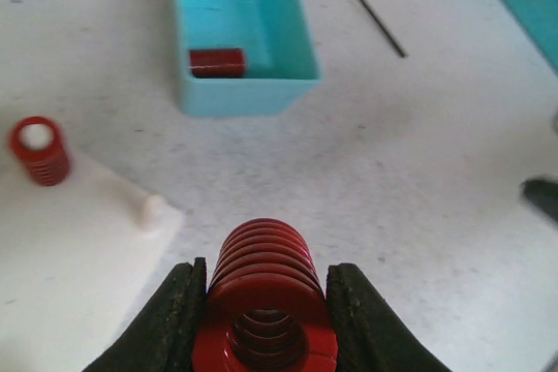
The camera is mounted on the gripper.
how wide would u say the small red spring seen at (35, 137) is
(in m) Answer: 0.027 metres
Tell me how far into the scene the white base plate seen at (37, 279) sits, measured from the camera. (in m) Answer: 0.264 metres
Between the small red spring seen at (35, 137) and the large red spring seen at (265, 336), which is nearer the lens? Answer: the large red spring
